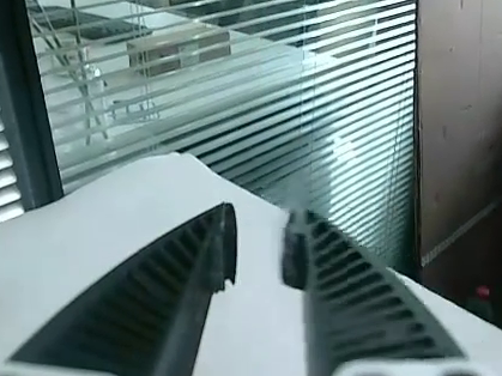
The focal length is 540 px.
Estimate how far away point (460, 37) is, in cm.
110.7
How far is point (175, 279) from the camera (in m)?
0.104
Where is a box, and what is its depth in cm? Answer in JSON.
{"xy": [168, 50], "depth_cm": 73.8}
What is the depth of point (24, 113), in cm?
60.5
